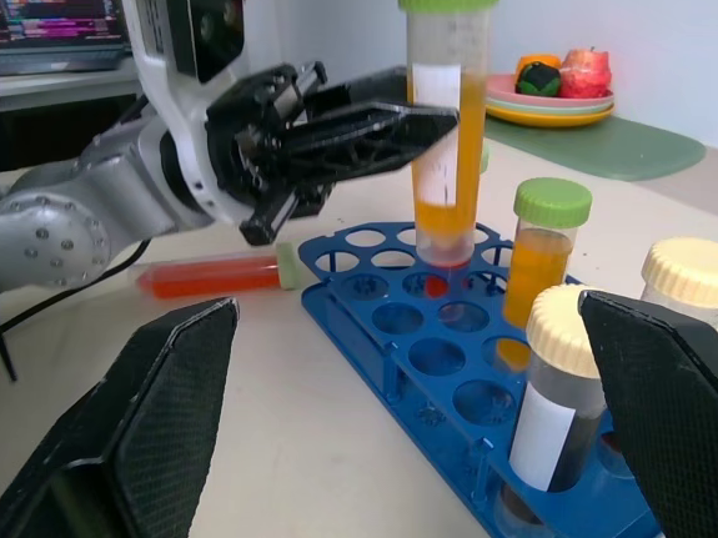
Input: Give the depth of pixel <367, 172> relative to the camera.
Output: 0.205 m.
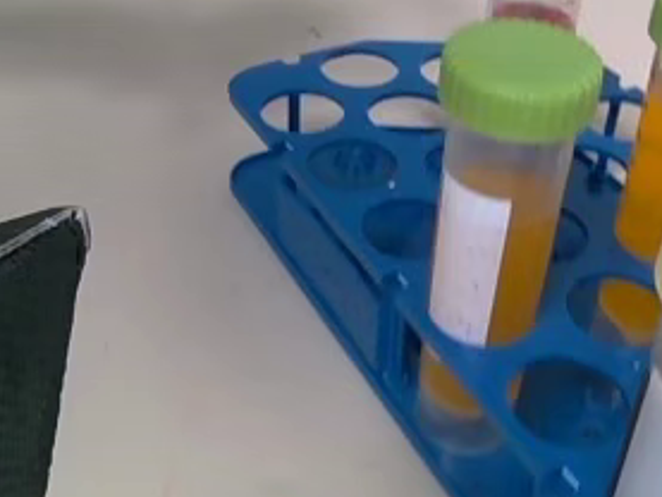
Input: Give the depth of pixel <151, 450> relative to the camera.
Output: 0.263 m.
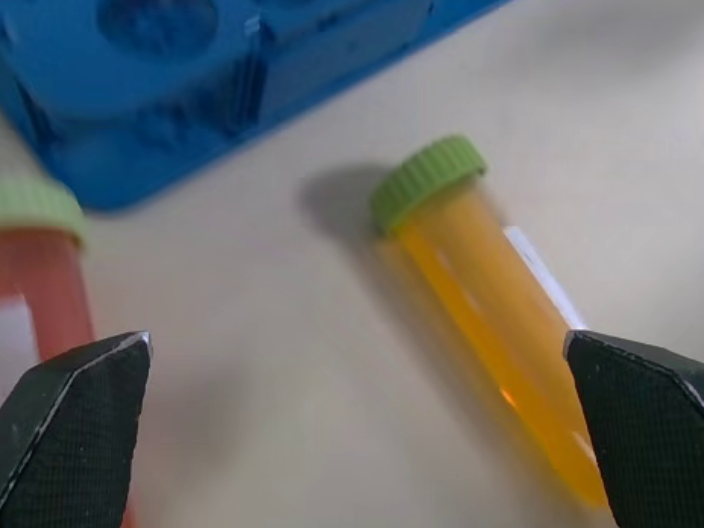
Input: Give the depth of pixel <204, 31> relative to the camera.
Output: 0.148 m.
